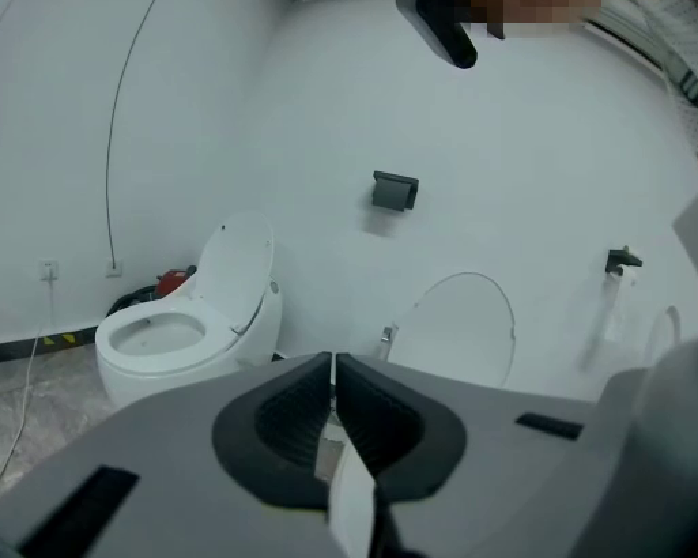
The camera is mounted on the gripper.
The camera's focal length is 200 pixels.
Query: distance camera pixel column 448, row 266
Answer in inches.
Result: Close to 31.5 in.
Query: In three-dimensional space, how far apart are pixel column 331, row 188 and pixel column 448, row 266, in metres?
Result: The distance is about 0.614 m.
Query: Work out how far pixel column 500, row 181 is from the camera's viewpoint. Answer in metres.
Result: Around 0.689 m.
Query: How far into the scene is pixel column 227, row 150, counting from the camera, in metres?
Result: I'd say 0.998 m.
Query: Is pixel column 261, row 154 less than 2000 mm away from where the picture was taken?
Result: Yes.
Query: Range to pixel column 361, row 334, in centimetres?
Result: The depth is 93.8 cm.
